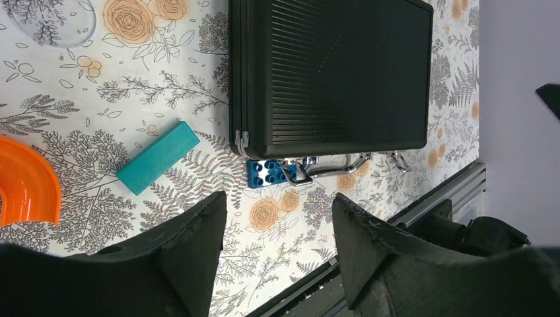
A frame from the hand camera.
the teal brick at pixel (158, 157) est. width: 0.03 m
less depth (the teal brick at pixel (158, 157) vs the blue brick at pixel (271, 173)): the teal brick
the teal brick at pixel (158, 157) actual length: 0.07 m
the blue brick at pixel (271, 173) / the teal brick at pixel (158, 157) distance: 0.13 m
